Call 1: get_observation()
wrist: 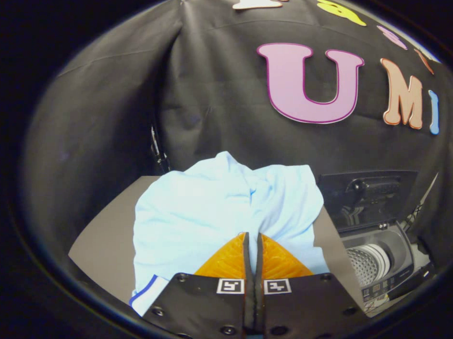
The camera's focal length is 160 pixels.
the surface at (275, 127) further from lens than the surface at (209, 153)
no
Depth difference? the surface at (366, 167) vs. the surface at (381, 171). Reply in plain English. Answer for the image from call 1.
Close to 18.5 cm.
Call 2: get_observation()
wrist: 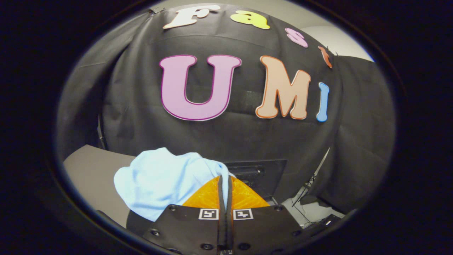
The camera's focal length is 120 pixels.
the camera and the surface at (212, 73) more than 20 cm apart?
yes
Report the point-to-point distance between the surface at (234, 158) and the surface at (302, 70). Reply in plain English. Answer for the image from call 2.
Close to 67.5 cm.
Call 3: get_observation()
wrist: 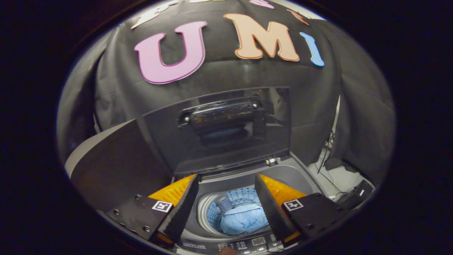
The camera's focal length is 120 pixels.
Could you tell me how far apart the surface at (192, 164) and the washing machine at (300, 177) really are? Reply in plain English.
I get 31.6 cm.
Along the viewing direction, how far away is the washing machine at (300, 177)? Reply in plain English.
Roughly 26.3 cm.
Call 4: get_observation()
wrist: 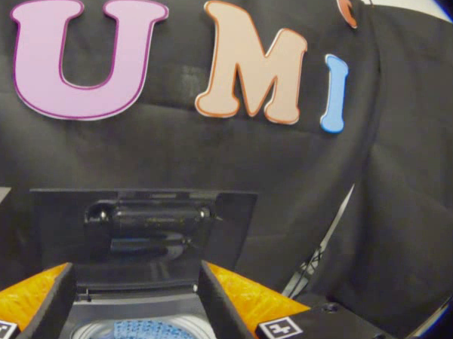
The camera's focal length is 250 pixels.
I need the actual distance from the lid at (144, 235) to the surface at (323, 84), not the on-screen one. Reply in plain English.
I get 73.5 cm.
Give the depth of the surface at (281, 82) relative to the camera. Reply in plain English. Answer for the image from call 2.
I'd say 45.4 cm.
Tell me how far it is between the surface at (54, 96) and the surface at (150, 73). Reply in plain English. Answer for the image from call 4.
Approximately 20.4 cm.
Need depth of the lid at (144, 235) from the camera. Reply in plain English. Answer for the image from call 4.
35.0 cm or so.
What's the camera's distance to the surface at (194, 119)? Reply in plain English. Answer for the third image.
Its depth is about 23.6 cm.
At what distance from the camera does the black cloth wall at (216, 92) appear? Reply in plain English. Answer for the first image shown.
I'd say 43.6 cm.
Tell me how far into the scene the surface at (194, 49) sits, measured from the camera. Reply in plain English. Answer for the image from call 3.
I'd say 30.6 cm.
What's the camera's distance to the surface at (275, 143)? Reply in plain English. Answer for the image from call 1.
I'd estimate 46.9 cm.
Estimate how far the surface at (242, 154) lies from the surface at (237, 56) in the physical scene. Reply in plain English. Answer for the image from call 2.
Roughly 51.9 cm in a straight line.
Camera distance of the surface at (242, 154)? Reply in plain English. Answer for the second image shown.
The camera is 55.4 cm from the surface at (242, 154).
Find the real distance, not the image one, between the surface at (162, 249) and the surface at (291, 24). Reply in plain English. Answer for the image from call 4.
Roughly 74.6 cm.
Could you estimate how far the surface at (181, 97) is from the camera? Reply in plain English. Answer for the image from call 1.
Depth: 44.6 cm.
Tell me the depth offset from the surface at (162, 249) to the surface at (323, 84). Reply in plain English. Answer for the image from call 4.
About 35.5 cm further away.
